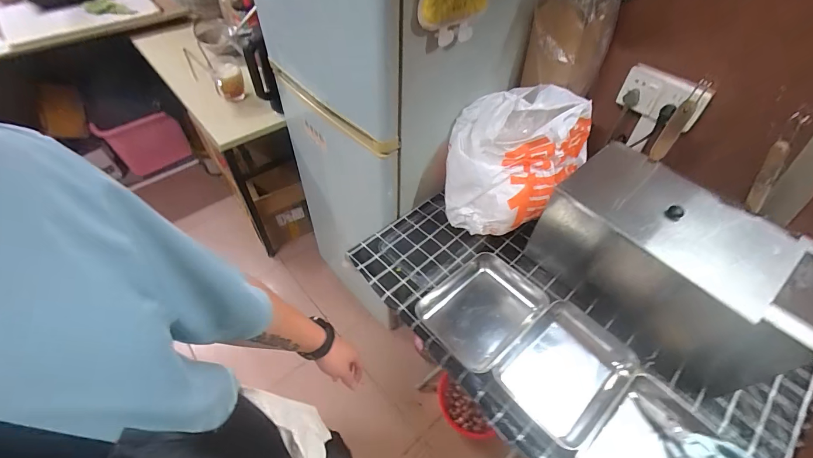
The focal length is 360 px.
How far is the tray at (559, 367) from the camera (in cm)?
73.8
